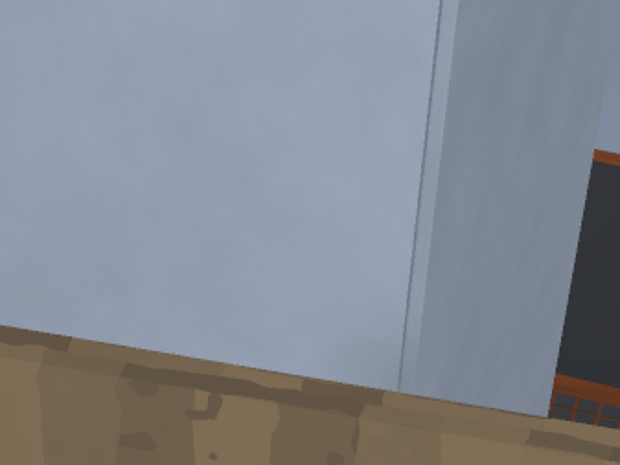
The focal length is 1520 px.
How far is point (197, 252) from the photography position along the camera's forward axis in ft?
2.042

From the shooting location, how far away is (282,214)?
595 mm

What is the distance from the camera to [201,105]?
0.588 m

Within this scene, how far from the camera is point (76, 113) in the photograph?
61.6 centimetres

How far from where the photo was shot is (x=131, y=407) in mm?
577

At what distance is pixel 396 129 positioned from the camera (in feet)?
1.824

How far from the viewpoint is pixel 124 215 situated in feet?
2.067

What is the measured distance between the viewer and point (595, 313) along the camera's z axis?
4.025 feet
